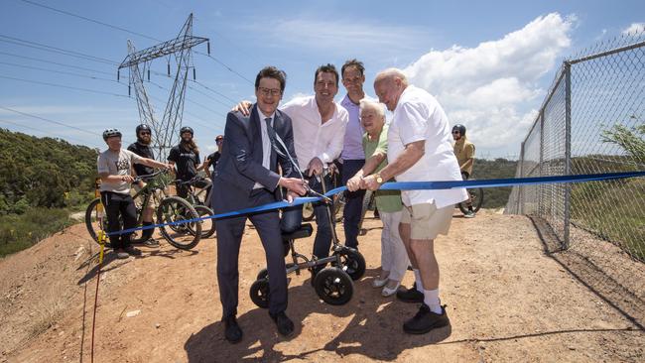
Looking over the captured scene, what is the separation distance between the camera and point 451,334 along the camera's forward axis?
2992mm

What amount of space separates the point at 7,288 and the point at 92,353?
4475 mm

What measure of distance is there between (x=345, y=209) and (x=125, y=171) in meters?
3.86

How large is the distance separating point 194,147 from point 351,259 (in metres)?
5.01

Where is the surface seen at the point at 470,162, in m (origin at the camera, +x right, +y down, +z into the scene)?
(3.40, -0.44, 8.06)

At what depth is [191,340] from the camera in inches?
134

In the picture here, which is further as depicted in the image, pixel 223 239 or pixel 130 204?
pixel 130 204

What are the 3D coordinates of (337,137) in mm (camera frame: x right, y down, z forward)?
(168, -481, 3838)

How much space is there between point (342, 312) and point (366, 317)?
256mm

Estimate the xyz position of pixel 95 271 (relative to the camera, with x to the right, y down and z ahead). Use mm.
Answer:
(-3566, 1412, 5535)

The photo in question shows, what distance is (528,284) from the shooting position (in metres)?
3.83

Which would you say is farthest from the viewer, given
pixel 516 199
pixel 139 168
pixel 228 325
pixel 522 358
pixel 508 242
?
pixel 516 199

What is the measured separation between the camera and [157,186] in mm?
6402

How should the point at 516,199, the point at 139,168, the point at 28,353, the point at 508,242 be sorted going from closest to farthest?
the point at 28,353 → the point at 508,242 → the point at 139,168 → the point at 516,199

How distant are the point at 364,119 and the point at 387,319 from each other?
196 cm

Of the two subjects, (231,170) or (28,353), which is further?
(28,353)

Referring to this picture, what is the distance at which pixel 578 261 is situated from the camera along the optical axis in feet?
14.3

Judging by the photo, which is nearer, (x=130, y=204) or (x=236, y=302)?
(x=236, y=302)

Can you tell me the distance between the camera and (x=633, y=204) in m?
4.52

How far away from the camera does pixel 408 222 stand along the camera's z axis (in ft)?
11.2

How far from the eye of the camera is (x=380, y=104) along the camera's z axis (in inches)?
141

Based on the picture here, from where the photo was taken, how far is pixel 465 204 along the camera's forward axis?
27.0ft

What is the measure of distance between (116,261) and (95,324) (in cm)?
171
